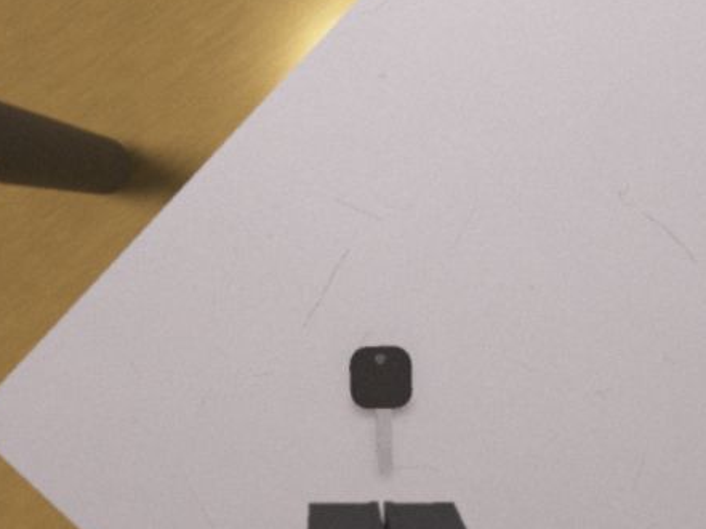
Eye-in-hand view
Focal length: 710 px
- depth reading for the key at (381, 390) (millimetres): 246
- the spot at (60, 377) distance from viewpoint (millimetres): 251
- distance from camera to the spot at (268, 414) (millimetres): 250
- closer one (the spot at (468, 85), the spot at (5, 278)): spot at (468, 85)
